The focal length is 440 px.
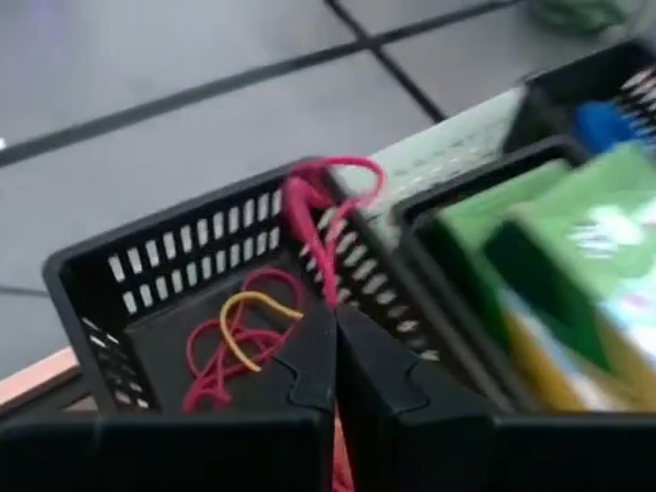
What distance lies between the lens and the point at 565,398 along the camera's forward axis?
16.3cm

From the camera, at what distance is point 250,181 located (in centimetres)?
17.6

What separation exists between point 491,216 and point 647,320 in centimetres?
6.4

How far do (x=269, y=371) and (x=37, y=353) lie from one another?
1224 millimetres

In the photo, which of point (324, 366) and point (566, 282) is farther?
point (566, 282)

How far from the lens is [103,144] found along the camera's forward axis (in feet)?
4.544

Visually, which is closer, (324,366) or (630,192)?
(324,366)

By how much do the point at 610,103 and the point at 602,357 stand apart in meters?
0.219

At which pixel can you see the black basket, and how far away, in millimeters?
(112, 295), 161 millimeters

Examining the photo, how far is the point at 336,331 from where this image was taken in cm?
8.7

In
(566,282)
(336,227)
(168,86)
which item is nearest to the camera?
(566,282)

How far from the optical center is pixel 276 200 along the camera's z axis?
0.612 ft

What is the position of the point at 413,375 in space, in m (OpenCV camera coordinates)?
(0.013, 0.020, 0.069)

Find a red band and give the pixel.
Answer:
(323, 217)

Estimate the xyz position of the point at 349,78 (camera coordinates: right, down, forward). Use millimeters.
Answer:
(80, -669, 1786)

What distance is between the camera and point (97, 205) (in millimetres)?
1271

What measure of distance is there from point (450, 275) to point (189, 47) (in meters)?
1.808

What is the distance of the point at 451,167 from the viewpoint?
0.913 ft

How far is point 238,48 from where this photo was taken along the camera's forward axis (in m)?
1.751
